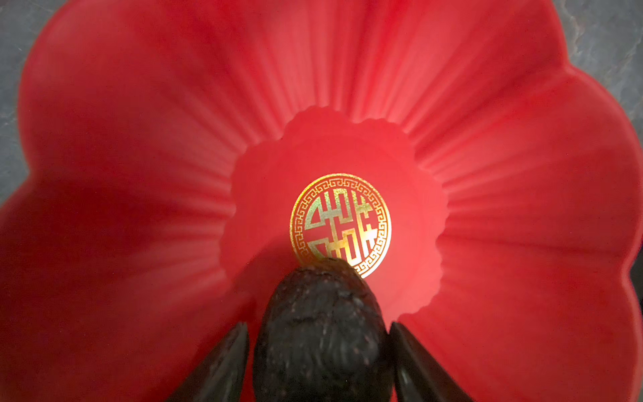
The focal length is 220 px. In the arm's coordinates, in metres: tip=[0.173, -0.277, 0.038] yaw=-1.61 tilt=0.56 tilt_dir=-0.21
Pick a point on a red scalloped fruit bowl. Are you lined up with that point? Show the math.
Red scalloped fruit bowl: pixel (191, 108)
Spot straight below the gripper: (317, 334)
Error right in the image ≈ -0.059 m
Error up in the image ≈ 0.095 m
Image right, in the arm's axes = (cos(yaw), sin(yaw)) = (cos(-1.61), sin(-1.61)) = (-0.039, -0.999)
Image up, in the arm's axes = (-sin(yaw), cos(yaw)) = (0.999, -0.039)
Move = error right · image right + error up · image up = -0.059 · (-0.039, -0.999) + 0.095 · (0.999, -0.039) = (0.097, 0.055) m
New position = tip + move = (0.173, -0.277) + (0.097, 0.055) = (0.270, -0.222) m
Distance to move = √(0.097² + 0.055²) = 0.112 m
Lined up (within 0.02 m)? 0.112 ≥ 0.02, so no
